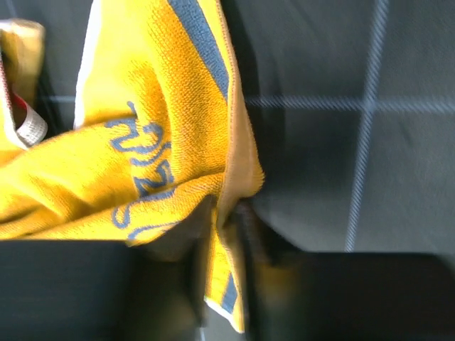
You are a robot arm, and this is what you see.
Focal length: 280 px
In 3D, how far are the fingertips from the towel at (161, 140) (inches)? Reply in plain English. -> About 1.8 inches.
